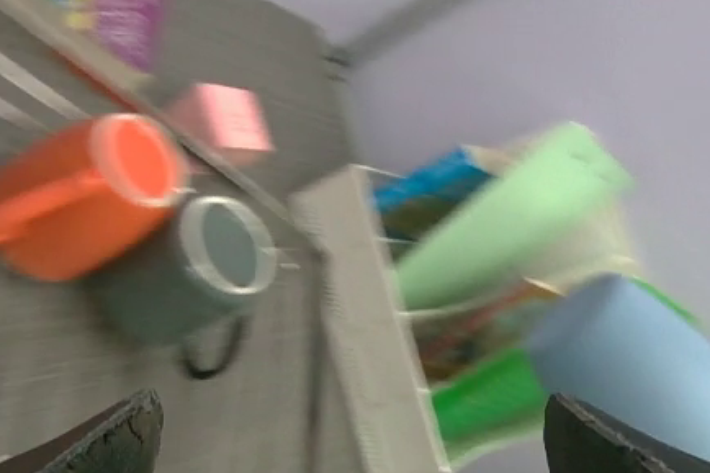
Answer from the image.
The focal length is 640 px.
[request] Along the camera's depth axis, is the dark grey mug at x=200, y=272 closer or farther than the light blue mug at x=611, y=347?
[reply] farther
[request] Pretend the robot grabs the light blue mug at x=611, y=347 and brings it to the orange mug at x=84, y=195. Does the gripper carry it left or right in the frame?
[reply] left
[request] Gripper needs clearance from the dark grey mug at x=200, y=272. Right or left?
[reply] right
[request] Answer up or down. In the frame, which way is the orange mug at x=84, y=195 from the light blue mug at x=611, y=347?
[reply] up
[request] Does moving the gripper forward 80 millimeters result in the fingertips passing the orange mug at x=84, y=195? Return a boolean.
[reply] false
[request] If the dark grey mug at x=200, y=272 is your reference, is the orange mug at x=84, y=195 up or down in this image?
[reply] up
